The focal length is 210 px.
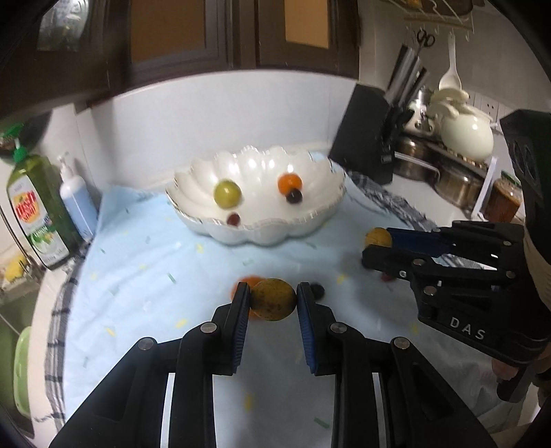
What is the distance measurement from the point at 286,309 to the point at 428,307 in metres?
0.076

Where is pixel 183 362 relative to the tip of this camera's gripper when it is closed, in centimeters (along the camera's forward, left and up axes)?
(-7.6, 2.9, -0.6)

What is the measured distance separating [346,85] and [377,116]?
204 millimetres

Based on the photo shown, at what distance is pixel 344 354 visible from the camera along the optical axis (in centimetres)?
6.0

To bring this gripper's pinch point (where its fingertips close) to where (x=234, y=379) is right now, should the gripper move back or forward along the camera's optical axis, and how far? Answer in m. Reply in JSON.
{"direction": "forward", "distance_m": 0.026}

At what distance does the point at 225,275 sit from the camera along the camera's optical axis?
0.833 feet

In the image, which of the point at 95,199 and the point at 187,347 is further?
the point at 95,199

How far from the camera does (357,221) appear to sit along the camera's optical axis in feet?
1.073

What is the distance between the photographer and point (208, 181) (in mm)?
392

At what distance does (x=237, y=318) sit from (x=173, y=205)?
0.793 feet

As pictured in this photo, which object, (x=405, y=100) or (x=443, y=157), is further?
(x=443, y=157)

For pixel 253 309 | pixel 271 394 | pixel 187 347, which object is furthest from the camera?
pixel 271 394

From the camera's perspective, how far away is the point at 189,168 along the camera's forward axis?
0.416 meters

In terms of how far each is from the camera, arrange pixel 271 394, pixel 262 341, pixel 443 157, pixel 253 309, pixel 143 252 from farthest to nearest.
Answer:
1. pixel 443 157
2. pixel 143 252
3. pixel 262 341
4. pixel 271 394
5. pixel 253 309

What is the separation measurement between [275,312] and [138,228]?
13.18 inches

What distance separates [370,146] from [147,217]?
1.562 ft

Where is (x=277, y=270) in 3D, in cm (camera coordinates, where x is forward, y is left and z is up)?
(25.9, -0.6, -4.4)

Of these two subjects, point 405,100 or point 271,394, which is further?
point 405,100

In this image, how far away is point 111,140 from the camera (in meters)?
0.292

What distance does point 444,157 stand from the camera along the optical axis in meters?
0.376

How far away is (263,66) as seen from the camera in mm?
395

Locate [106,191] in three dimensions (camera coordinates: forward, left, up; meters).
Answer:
(0.329, 0.342, 0.088)

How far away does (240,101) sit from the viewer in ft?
1.241

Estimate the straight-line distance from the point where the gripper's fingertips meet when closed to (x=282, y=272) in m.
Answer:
0.127

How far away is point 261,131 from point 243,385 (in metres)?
0.470

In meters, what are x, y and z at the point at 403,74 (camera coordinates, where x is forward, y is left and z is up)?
(0.248, -0.239, 0.292)

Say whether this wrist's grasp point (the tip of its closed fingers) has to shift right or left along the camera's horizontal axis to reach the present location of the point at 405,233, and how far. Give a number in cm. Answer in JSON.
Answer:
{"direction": "right", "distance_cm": 10.2}
